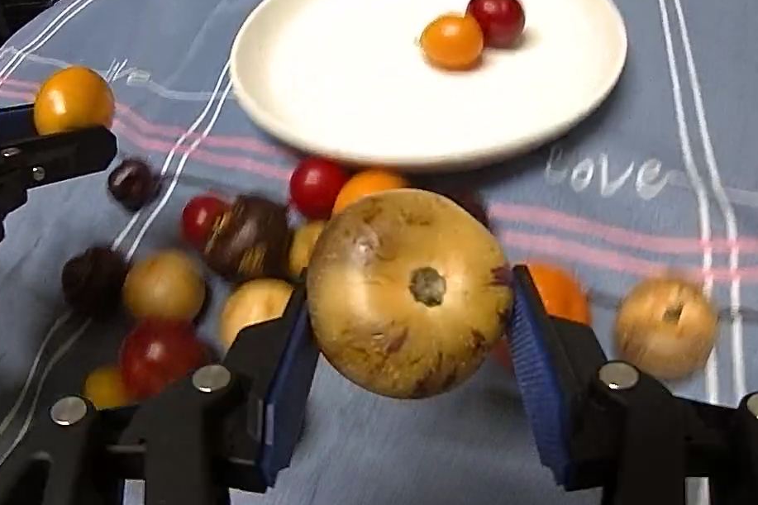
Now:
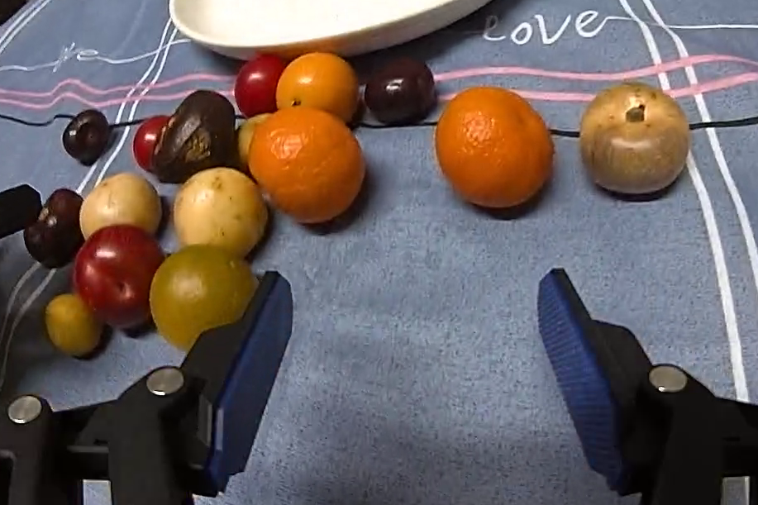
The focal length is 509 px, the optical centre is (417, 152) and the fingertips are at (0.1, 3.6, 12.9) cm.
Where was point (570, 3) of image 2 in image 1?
[636, 144]
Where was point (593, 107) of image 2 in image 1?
[636, 297]
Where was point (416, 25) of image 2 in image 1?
[484, 155]
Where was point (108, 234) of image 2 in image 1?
[154, 328]
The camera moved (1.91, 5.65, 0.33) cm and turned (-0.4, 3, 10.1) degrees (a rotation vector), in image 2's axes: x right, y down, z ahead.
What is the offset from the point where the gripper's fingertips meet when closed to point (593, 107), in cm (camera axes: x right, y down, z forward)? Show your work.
Match in image 1: (636, 297)
Lens distortion: too large to triangulate
Depth by eye ≈ 18.1 cm
Right of the camera ≈ 6.6 cm
Down from the camera ≈ -1.7 cm
Offset = (right, down, depth) - fingertips = (6.6, -1.7, 18.1) - (0.1, 3.6, 12.9) = (6.5, -5.3, 5.2) cm
Would the fingertips close on that exact spot? no
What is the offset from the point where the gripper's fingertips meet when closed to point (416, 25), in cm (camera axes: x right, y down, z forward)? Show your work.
Match in image 1: (484, 155)
Lens distortion: small
With the camera's turn undone = (484, 155) rotated by (0.4, -3, -10.1) degrees = (456, 142)
Parallax in y = 142 - 25 = 117 px
Pixels from centre = 142 - 152 = -10 px
Depth = (focal length · move down - pixels from centre · move ahead) / parallax = (509 · 5.65 - (-10) · 0.33) / 117 = (2875.85 - (-3.3)) / 117 = 2879.15 / 117 = 24.6 cm
Right of the camera ≈ -0.1 cm
Down from the camera ≈ -6.3 cm
Offset = (right, down, depth) - fingertips = (-0.1, -6.3, 24.6) - (0.1, 3.6, 12.9) = (-0.2, -9.9, 11.7) cm
Would the fingertips close on that exact spot? no
